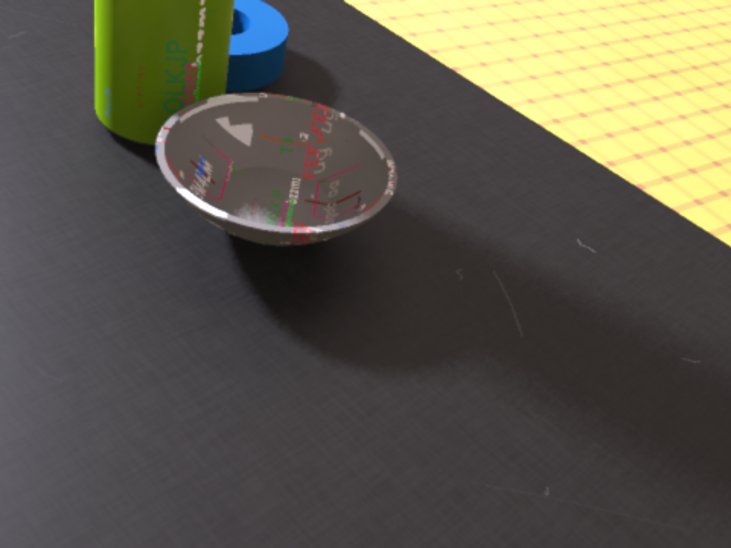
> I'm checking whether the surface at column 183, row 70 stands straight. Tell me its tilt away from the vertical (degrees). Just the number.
0
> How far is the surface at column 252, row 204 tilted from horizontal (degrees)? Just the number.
0
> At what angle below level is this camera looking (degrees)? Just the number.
40
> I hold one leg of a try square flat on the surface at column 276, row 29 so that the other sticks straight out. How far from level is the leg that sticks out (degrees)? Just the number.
90
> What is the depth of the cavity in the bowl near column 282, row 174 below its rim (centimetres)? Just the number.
2.1
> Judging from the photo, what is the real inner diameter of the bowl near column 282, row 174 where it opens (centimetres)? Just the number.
8.3
